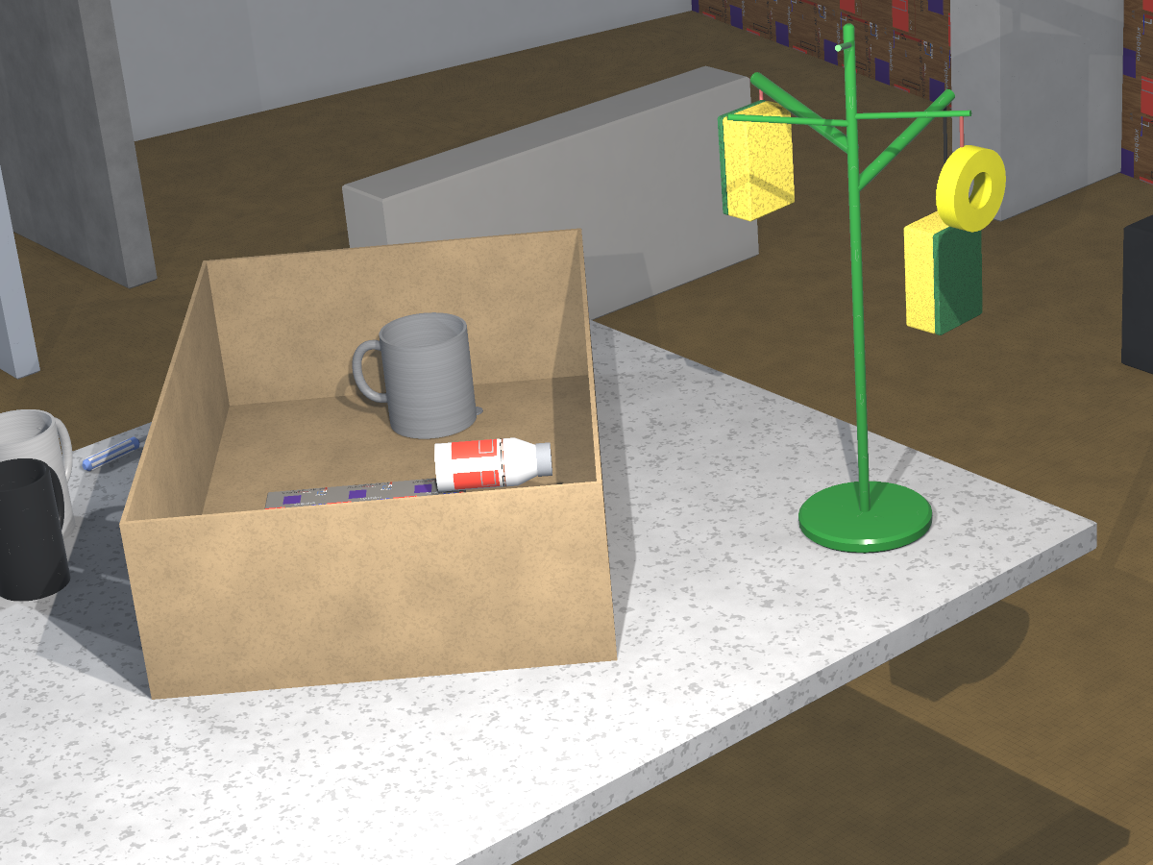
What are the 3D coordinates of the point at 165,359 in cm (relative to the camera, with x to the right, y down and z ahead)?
(-75.3, -13.3, 436.7)

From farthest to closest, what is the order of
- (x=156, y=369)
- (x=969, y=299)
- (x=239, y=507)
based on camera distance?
1. (x=156, y=369)
2. (x=239, y=507)
3. (x=969, y=299)

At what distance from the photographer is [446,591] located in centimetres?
200.2

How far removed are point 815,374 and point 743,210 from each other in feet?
6.292

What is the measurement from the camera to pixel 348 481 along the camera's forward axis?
2.386 meters

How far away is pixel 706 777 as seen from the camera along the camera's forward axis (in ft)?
9.845

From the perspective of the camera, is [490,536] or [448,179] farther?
[448,179]

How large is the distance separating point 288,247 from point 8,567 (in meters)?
2.688

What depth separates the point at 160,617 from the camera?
2006mm

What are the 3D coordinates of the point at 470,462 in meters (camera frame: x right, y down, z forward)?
(-0.095, 0.027, 2.122)

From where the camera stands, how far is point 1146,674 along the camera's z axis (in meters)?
3.133

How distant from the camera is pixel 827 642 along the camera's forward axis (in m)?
2.034

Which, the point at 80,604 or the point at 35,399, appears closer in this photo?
the point at 80,604

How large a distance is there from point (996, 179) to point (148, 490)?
2.562ft

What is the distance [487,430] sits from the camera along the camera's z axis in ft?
8.094

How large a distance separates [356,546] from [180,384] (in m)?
0.387

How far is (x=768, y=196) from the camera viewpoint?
85.92 inches

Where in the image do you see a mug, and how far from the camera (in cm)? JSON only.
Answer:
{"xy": [423, 375], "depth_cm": 242.5}
